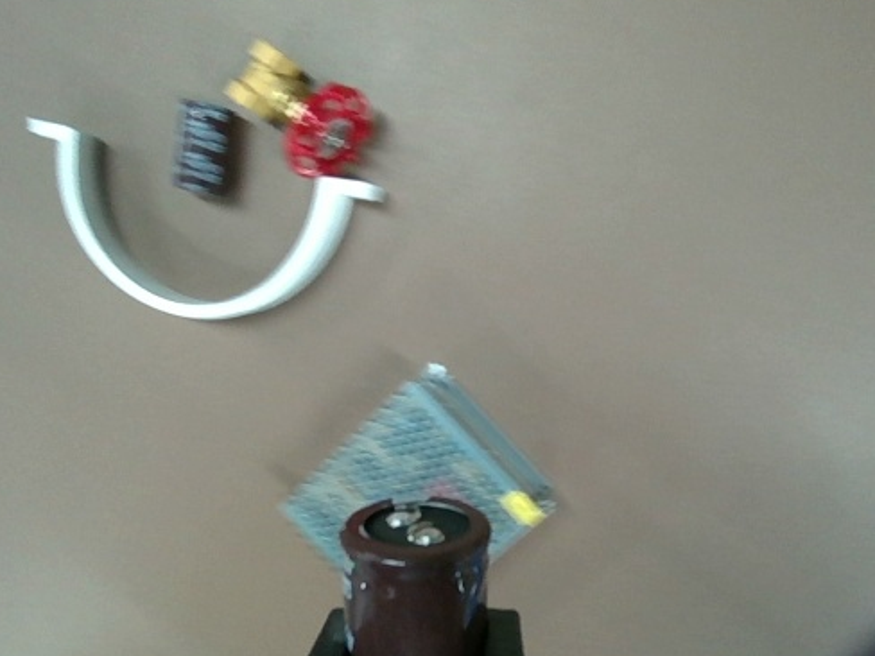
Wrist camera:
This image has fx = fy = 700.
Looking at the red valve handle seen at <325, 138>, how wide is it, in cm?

It measures about 5.1 centimeters.

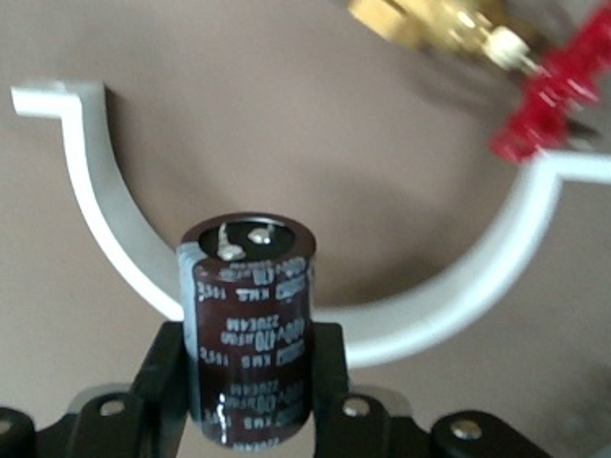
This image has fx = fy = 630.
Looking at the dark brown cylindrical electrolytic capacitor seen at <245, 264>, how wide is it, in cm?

It measures about 2.8 centimeters.

